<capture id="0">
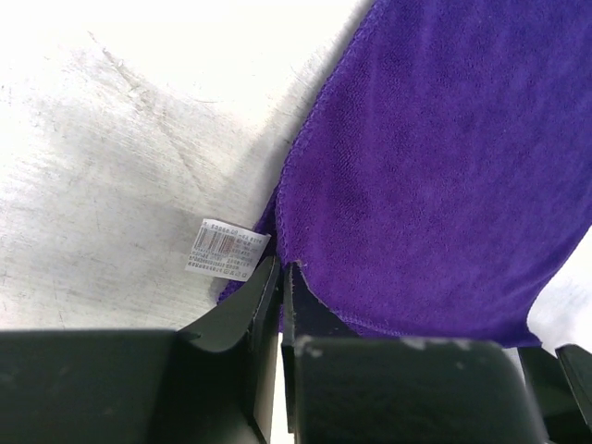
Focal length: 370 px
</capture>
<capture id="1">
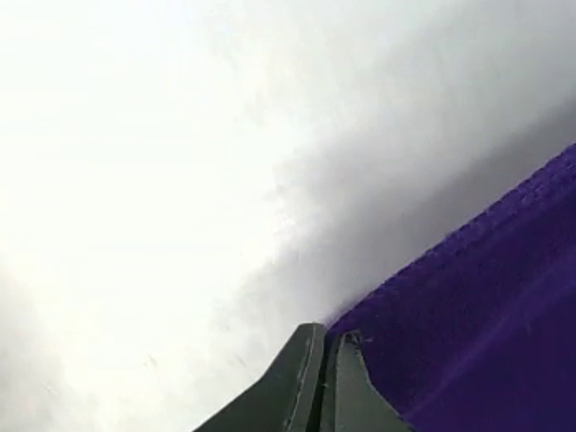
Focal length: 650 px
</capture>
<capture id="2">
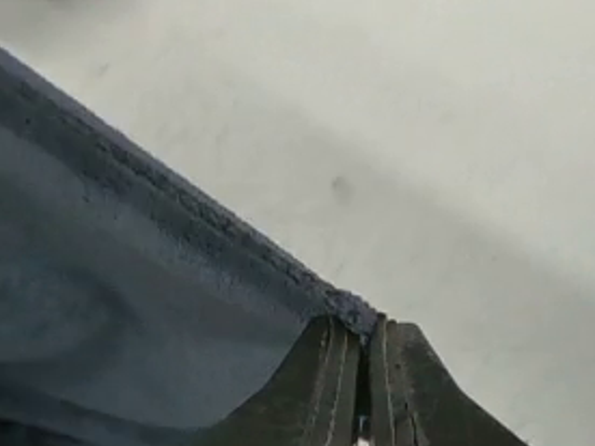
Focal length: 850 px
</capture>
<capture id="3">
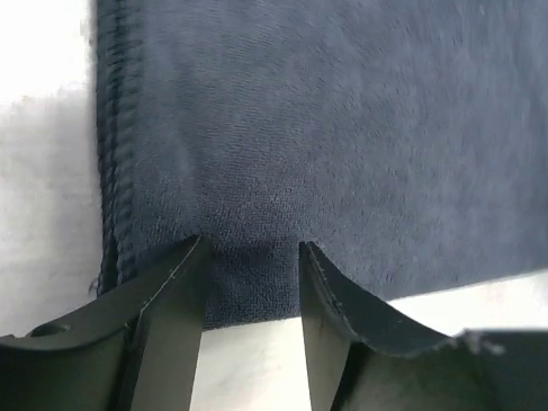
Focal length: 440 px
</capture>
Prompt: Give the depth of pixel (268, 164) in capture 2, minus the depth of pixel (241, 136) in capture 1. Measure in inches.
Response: 11.8 inches

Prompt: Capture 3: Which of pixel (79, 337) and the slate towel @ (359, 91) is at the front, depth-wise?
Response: pixel (79, 337)

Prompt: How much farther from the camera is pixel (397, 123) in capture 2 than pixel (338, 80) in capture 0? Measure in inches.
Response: 16.5 inches

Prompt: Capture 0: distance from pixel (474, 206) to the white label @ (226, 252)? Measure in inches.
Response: 6.0 inches

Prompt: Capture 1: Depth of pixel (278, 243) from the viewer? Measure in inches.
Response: 10.4 inches

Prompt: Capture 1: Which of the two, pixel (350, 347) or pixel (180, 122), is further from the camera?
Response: pixel (180, 122)

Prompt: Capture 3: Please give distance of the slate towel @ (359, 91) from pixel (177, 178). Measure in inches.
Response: 3.2 inches

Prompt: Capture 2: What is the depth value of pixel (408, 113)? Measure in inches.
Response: 22.3 inches

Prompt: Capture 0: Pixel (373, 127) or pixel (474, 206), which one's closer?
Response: pixel (373, 127)

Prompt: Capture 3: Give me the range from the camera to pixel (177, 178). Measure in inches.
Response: 5.6 inches

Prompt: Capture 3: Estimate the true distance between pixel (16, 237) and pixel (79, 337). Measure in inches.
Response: 2.8 inches

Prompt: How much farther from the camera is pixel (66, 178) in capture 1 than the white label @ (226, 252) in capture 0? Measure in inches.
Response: 4.4 inches

